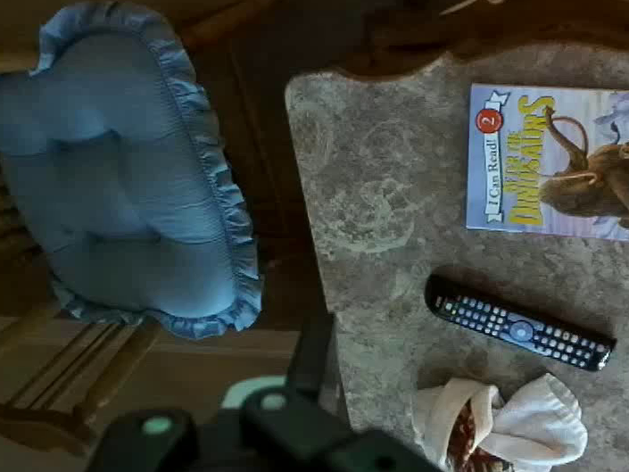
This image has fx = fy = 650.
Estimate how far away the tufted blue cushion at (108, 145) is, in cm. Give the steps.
Physical span ≈ 49.2 cm
Opposite edges: (54, 14), (187, 337)
Span in pixels = √((187 - 54)² + (337 - 14)²) = 349 px
Distance from the camera = focal length × physical span / span in pixels = 650 × 49.2 / 349 = 91.6 cm
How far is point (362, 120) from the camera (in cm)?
66.0
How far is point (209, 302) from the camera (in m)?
0.977
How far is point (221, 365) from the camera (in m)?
1.457
